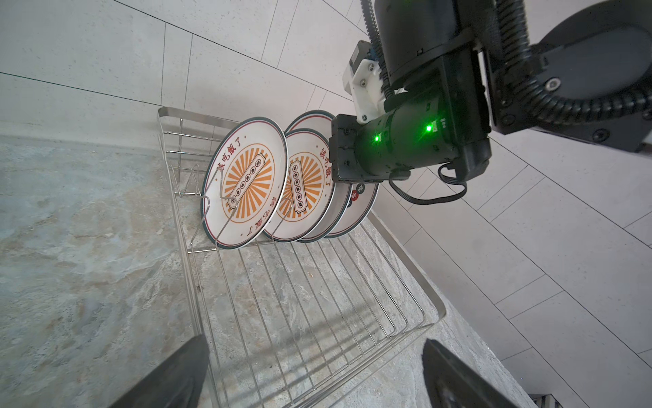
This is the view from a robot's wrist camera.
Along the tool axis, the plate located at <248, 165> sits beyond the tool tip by 27.5 cm.
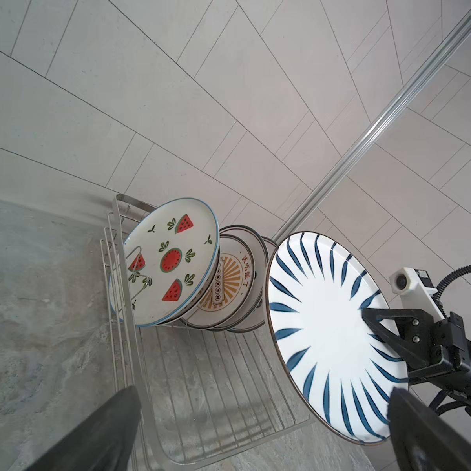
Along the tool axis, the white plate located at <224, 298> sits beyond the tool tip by 33.5 cm.
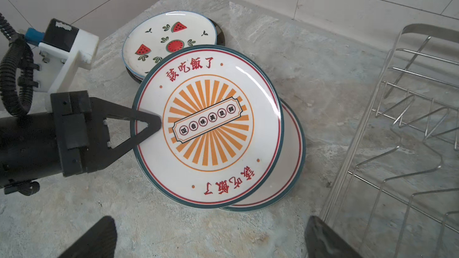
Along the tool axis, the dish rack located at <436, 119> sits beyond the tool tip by 21.3 cm.
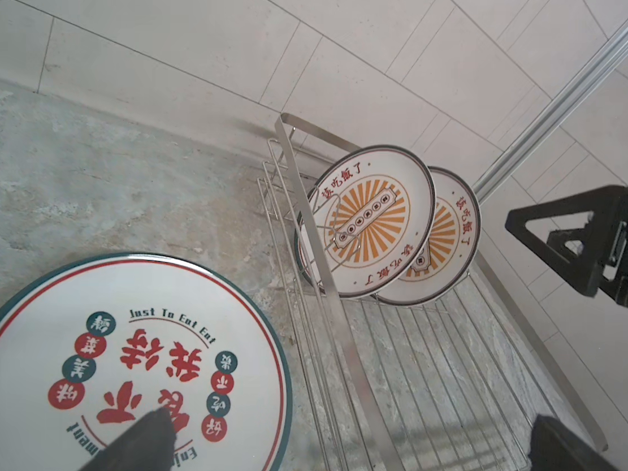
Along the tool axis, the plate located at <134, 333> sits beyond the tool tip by 15.5 cm.
